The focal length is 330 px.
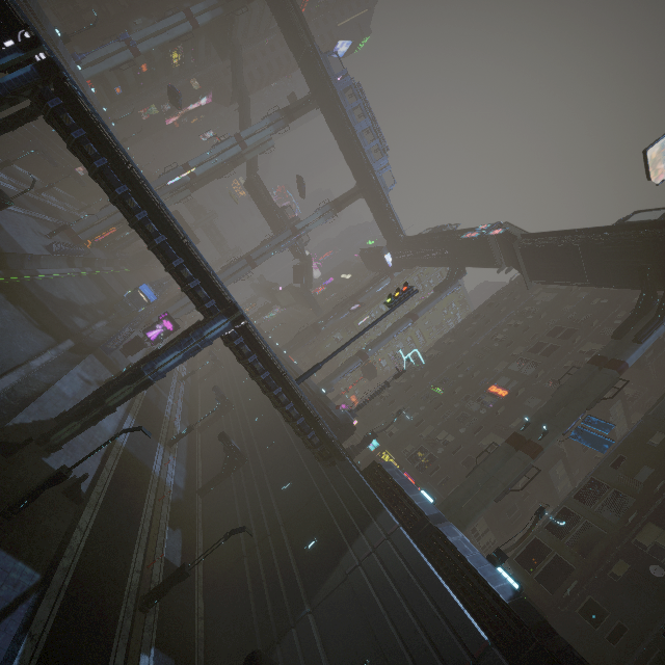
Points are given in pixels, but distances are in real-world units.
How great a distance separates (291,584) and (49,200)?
60.4 meters

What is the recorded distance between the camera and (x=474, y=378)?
3938 centimetres

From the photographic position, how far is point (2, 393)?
1845 centimetres

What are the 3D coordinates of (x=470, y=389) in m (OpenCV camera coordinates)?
(16.14, 6.64, 38.97)

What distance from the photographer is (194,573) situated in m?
21.1

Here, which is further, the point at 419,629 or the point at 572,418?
the point at 572,418

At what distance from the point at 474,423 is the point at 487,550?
12.1m

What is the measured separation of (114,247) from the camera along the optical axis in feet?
211

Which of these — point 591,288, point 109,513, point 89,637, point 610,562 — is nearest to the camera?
point 89,637

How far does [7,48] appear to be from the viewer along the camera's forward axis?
45.0 ft

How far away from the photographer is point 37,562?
12898 mm

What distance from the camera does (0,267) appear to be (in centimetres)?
2666

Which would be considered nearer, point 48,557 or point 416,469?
point 48,557

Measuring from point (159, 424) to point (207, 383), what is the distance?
23968 millimetres

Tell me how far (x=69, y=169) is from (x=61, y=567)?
204ft

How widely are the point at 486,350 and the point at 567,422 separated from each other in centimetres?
1858

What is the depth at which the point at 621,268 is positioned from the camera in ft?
87.7

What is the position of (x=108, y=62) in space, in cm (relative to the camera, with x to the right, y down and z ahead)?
(-2900, -3492, 4306)

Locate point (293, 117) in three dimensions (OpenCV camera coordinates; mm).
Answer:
(-6149, -33859, 52469)

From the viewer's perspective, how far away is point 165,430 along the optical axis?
103ft

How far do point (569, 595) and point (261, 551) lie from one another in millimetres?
18909

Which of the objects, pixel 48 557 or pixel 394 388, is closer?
pixel 48 557

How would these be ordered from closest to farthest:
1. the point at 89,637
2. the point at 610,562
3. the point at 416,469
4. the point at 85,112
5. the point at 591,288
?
the point at 89,637, the point at 85,112, the point at 610,562, the point at 416,469, the point at 591,288
